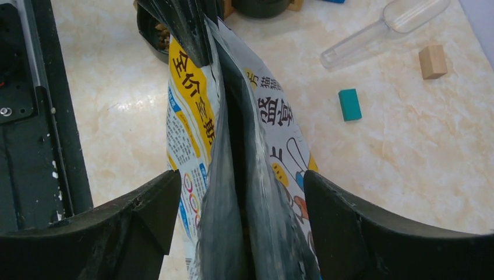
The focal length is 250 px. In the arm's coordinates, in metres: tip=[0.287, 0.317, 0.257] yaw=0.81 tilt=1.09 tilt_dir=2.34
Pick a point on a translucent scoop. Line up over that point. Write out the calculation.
Translucent scoop: at (407, 14)
Where the gripper would land: (231, 189)
Offset right in the image ≈ 0.287 m
Offset up in the image ≈ 0.284 m
Image right, in the arm's axes = (cos(yaw), sin(yaw)) = (cos(0.81), sin(0.81)) = (0.689, 0.724)
Image up, in the arm's axes = (-sin(yaw), cos(yaw)) = (-0.724, 0.689)
Move = offset right × image right + offset up × image up = 0.287 × (0.689, 0.724) + 0.284 × (-0.724, 0.689) = (-0.008, 0.403) m
New position = tip + move = (0.287, 0.317) + (-0.008, 0.403) = (0.279, 0.720) m
Distance to move = √((-0.008)² + 0.403²) = 0.403 m
Lined up to begin with (within 0.02 m)? 0.403 ≥ 0.02, so no
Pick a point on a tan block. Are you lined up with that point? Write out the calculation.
Tan block: at (431, 55)
Where the gripper would land: (231, 189)
Offset right in the image ≈ 0.328 m
Offset up in the image ≈ 0.218 m
Image right, in the arm's axes = (cos(yaw), sin(yaw)) = (cos(0.81), sin(0.81)) = (0.689, 0.724)
Image up, in the arm's axes = (-sin(yaw), cos(yaw)) = (-0.724, 0.689)
Move = offset right × image right + offset up × image up = 0.328 × (0.689, 0.724) + 0.218 × (-0.724, 0.689) = (0.068, 0.388) m
New position = tip + move = (0.287, 0.317) + (0.068, 0.388) = (0.355, 0.705) m
Distance to move = √(0.068² + 0.388²) = 0.394 m
Lined up (within 0.02 m)? 0.394 ≥ 0.02, so no
